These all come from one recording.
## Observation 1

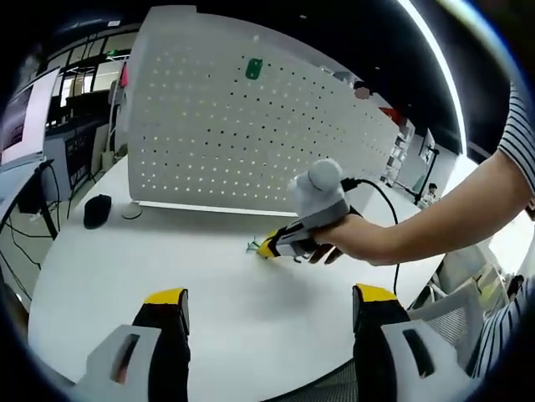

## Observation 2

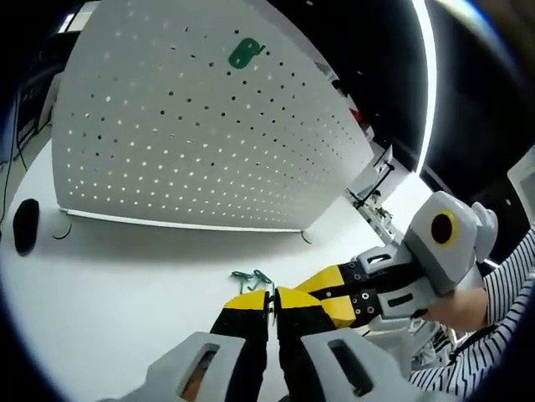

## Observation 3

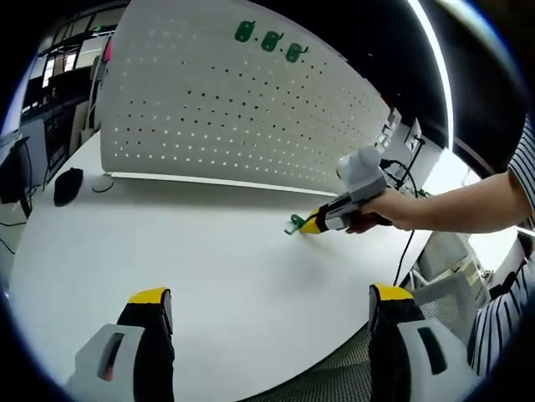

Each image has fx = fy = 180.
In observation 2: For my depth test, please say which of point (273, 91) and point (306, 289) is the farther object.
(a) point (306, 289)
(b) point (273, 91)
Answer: (b) point (273, 91)
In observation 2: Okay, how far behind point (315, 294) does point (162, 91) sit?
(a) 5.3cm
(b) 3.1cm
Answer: (b) 3.1cm
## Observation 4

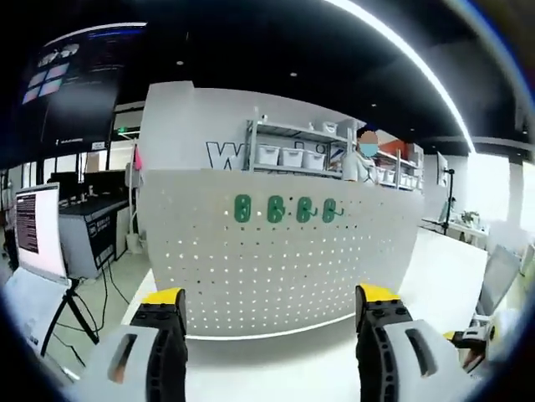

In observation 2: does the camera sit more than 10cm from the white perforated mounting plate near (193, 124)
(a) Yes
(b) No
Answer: (a) Yes
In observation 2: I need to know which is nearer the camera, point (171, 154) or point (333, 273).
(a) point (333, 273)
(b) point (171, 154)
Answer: (a) point (333, 273)
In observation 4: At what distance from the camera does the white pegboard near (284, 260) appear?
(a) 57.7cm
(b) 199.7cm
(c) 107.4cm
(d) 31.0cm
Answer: (d) 31.0cm
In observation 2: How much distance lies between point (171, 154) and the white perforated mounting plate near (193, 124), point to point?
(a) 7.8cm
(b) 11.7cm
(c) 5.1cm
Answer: (c) 5.1cm
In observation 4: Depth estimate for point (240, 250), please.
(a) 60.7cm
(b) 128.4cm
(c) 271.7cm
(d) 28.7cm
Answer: (d) 28.7cm
